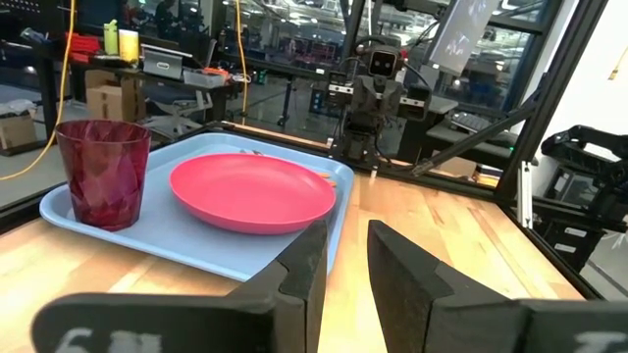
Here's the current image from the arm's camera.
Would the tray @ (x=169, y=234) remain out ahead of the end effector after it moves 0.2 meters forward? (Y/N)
Y
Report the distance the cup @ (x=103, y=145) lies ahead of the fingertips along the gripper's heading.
approximately 226 millimeters
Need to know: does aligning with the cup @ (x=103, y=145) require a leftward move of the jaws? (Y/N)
Y
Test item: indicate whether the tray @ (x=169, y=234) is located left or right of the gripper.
left
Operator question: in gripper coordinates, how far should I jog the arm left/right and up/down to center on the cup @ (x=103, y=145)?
left by 236 millimeters and down by 24 millimeters
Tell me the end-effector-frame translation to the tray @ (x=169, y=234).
left by 197 millimeters, down by 146 millimeters and forward by 253 millimeters
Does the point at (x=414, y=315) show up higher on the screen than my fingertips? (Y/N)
N
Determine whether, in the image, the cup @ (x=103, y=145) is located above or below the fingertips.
above
